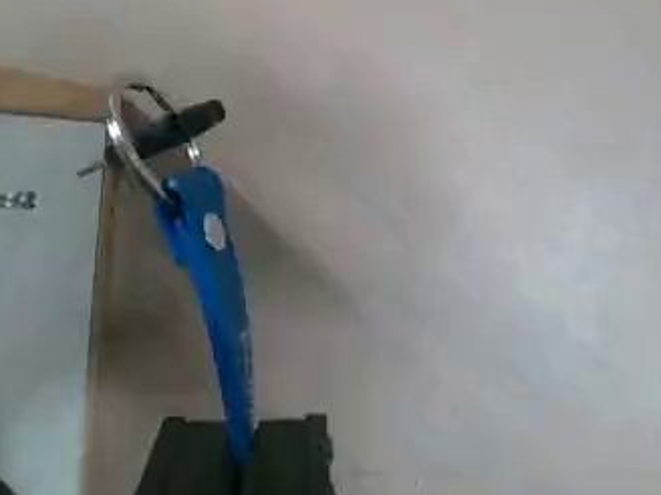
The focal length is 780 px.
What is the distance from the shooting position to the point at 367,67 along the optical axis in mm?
299

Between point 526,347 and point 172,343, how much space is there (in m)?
0.141

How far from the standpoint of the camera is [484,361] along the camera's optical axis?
1.024ft

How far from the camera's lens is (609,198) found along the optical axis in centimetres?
30.3

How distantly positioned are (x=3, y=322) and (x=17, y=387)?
27 millimetres

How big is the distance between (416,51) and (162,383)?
0.546 ft

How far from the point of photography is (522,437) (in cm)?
31.6

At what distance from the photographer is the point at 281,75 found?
11.82 inches

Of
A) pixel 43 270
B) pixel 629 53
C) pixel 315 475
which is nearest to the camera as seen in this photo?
pixel 315 475

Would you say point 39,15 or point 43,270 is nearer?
point 43,270

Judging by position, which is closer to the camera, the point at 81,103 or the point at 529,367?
the point at 81,103

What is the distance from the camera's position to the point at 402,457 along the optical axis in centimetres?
31.8

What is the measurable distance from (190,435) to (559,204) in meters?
0.207

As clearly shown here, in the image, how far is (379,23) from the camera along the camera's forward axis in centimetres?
29.7

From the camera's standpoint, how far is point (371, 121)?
11.87 inches

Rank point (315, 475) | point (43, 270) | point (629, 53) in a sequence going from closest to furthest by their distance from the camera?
point (315, 475) < point (43, 270) < point (629, 53)

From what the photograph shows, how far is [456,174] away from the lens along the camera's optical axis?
11.93 inches

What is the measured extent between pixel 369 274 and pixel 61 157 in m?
0.125

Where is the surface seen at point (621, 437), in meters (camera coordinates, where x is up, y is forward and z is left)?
(-0.075, 0.314, -0.114)

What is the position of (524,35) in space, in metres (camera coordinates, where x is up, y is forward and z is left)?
(0.081, 0.296, -0.073)

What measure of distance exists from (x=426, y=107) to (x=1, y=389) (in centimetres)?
18.0

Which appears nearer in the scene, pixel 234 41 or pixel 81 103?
pixel 81 103

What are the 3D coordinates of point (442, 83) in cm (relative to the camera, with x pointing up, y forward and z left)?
(6.3, 29.9, -4.3)
